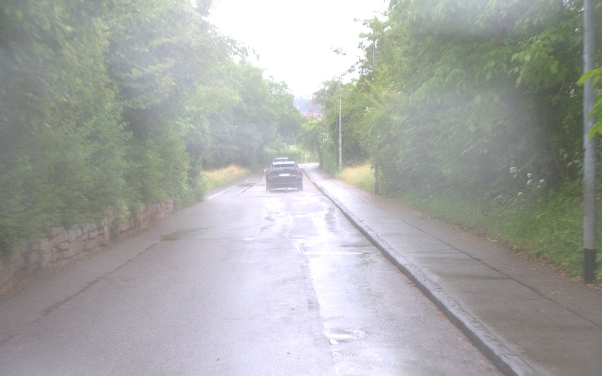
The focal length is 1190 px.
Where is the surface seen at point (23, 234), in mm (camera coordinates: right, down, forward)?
(-3283, 547, 14037)

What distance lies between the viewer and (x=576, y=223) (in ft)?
47.6

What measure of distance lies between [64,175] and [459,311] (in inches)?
265

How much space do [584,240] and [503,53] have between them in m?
4.01

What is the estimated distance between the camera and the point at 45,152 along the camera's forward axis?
15.0 metres

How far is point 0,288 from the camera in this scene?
13.4m

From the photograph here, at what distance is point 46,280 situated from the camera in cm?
1560

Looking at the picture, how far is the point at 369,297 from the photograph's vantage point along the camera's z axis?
13582mm

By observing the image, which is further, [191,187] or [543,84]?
[191,187]

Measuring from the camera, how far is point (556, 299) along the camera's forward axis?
11.9m

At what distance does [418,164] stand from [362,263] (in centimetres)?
1334

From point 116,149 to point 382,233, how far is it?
253 inches

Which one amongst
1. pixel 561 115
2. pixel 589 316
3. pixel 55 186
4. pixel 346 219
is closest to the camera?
pixel 589 316

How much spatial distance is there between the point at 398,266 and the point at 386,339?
7271mm

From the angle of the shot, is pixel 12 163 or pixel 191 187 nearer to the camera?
pixel 12 163

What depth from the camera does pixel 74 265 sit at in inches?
681

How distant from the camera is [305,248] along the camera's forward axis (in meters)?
21.9

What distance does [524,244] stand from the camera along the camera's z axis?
1763 cm

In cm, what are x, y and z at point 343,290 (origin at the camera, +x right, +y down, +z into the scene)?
(52, 124, 1441)

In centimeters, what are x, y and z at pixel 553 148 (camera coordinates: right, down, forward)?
(395, -62, 1857)

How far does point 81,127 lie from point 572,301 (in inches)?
316

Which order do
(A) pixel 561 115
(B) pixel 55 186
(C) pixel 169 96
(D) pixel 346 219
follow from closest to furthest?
(B) pixel 55 186
(A) pixel 561 115
(C) pixel 169 96
(D) pixel 346 219

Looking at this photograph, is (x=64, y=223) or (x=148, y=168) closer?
(x=64, y=223)
